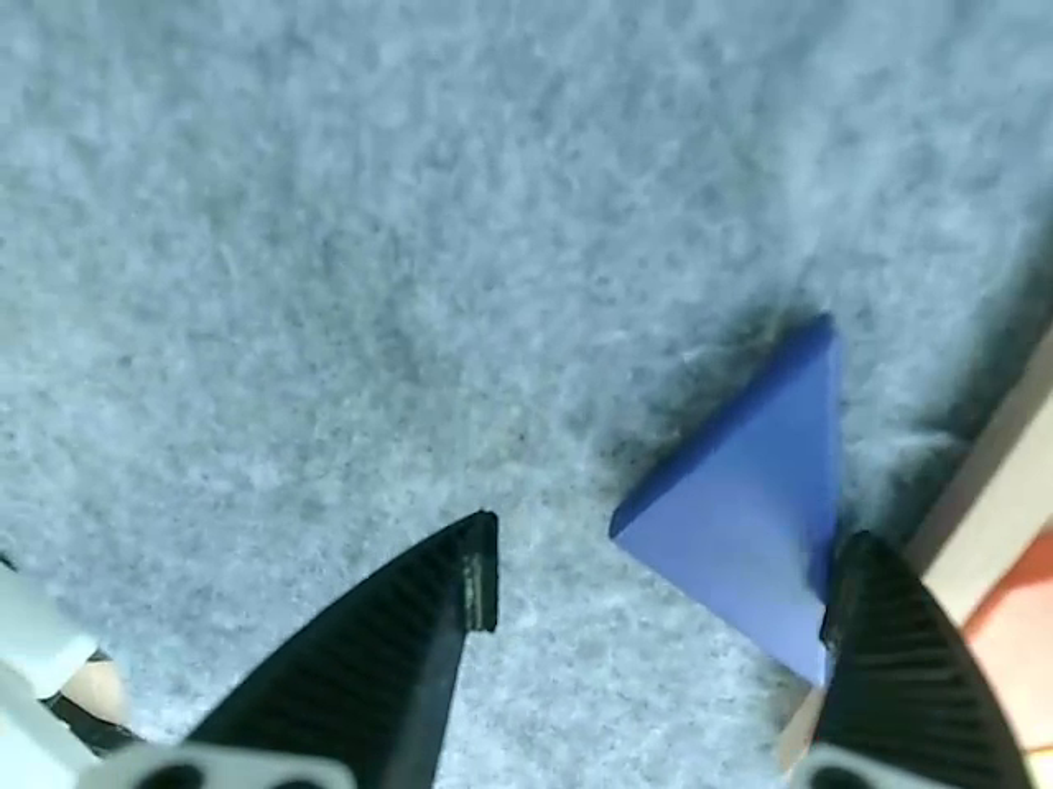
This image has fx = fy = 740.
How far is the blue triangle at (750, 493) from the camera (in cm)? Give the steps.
True size ≈ 2.9 cm
Endpoints: (638, 486), (837, 500)
Size in the image = √((837 − 638)² + (500 − 486)²) = 199 px
Distance = focal length × true size / size in the image = 740 × 2.9 / 199 = 10.8 cm
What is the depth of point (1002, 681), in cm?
11.7
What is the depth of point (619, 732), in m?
0.151
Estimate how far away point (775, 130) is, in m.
0.092
